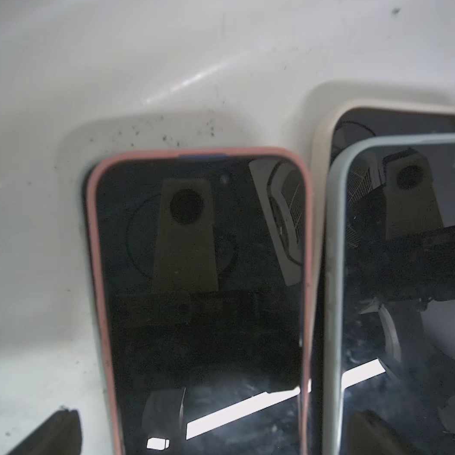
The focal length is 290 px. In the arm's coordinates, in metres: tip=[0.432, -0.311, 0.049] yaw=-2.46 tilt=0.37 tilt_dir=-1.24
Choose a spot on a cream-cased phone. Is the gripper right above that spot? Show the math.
Cream-cased phone: pixel (409, 114)
Going straight down, the gripper lands at: (197, 386)
Offset right in the image ≈ 0.080 m
Offset up in the image ≈ 0.096 m
Image right, in the arm's axes = (cos(yaw), sin(yaw)) = (cos(-2.46), sin(-2.46)) = (-0.777, -0.630)
Image up, in the arm's axes = (-sin(yaw), cos(yaw)) = (0.630, -0.777)
Move = offset right · image right + offset up · image up = 0.080 · (-0.777, -0.630) + 0.096 · (0.630, -0.777) = (-0.002, -0.125) m
New position = tip + move = (0.432, -0.311) + (-0.002, -0.125) = (0.430, -0.436) m
Distance to move = √((-0.002)² + (-0.125)²) = 0.125 m
Lined up (within 0.02 m)? 0.125 ≥ 0.02, so no
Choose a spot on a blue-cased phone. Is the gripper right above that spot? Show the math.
Blue-cased phone: pixel (426, 294)
Going straight down, the gripper lands at: (197, 386)
Offset right in the image ≈ 0.089 m
Offset up in the image ≈ 0.032 m
Image right, in the arm's axes = (cos(yaw), sin(yaw)) = (cos(-2.46), sin(-2.46)) = (-0.777, -0.630)
Image up, in the arm's axes = (-sin(yaw), cos(yaw)) = (0.630, -0.777)
Move = offset right · image right + offset up · image up = 0.089 · (-0.777, -0.630) + 0.032 · (0.630, -0.777) = (-0.049, -0.081) m
New position = tip + move = (0.432, -0.311) + (-0.049, -0.081) = (0.383, -0.392) m
Distance to move = √((-0.049)² + (-0.081)²) = 0.095 m
Lined up (within 0.02 m)? 0.095 ≥ 0.02, so no
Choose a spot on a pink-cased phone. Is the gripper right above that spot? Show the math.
Pink-cased phone: pixel (197, 316)
Going straight down, the gripper lands at: (197, 386)
Offset right in the image ≈ 0.001 m
Offset up in the image ≈ 0.026 m
Image right, in the arm's axes = (cos(yaw), sin(yaw)) = (cos(-2.46), sin(-2.46)) = (-0.777, -0.630)
Image up, in the arm's axes = (-sin(yaw), cos(yaw)) = (0.630, -0.777)
Move = offset right · image right + offset up · image up = 0.001 · (-0.777, -0.630) + 0.026 · (0.630, -0.777) = (0.016, -0.021) m
New position = tip + move = (0.432, -0.311) + (0.016, -0.021) = (0.448, -0.332) m
Distance to move = √(0.016² + (-0.021)²) = 0.026 m
Lined up (within 0.02 m)? 0.026 ≥ 0.02, so no
